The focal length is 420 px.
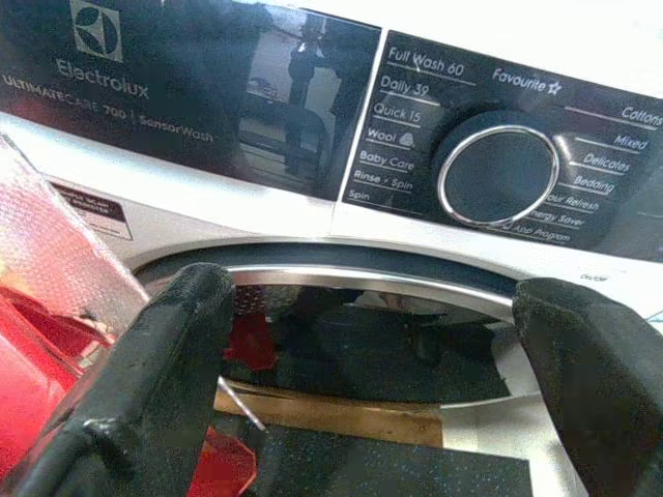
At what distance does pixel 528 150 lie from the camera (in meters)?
0.17

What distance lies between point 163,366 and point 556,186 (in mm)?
190

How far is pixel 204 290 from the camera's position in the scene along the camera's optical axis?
0.271 feet

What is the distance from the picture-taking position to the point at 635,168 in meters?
0.19

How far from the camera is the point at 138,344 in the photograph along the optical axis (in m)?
0.07

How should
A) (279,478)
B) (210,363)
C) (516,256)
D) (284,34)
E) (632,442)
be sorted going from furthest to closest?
(279,478), (516,256), (284,34), (210,363), (632,442)

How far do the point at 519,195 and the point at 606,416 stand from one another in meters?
0.13

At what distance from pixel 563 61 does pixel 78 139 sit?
218mm

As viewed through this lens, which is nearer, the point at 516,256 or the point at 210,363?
the point at 210,363

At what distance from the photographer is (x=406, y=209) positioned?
0.694 ft

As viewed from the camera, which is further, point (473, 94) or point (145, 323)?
point (473, 94)

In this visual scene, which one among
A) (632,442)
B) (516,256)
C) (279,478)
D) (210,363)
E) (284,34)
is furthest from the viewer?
(279,478)

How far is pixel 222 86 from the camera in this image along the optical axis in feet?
0.58

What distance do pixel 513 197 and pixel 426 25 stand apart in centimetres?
8.0

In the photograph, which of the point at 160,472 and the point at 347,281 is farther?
the point at 347,281

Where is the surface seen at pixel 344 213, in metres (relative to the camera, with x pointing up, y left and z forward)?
(0.019, -0.004, 0.218)

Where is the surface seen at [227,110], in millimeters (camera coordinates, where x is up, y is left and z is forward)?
(62, 48, 184)

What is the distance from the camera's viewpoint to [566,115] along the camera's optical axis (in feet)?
0.56

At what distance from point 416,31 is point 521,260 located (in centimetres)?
13.7

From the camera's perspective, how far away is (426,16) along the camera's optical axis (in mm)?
152

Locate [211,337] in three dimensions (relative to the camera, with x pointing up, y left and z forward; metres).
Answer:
(-0.017, 0.024, 0.082)

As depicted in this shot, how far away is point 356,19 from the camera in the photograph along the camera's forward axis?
0.508 feet

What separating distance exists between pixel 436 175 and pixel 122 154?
0.15 m
